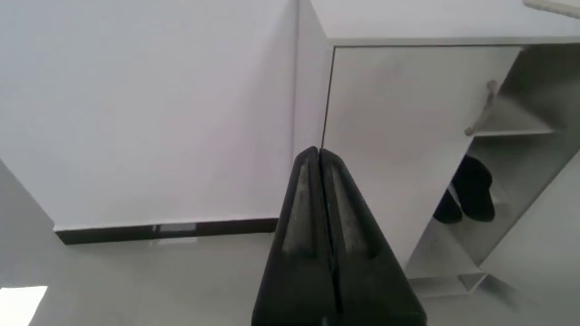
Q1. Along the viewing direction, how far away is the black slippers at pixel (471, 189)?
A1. 78.6 cm

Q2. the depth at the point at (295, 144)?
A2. 76.5 cm

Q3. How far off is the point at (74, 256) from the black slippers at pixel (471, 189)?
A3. 113.8 cm

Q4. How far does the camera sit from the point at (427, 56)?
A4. 44.2 cm

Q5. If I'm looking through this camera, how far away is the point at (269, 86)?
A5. 72.4 cm

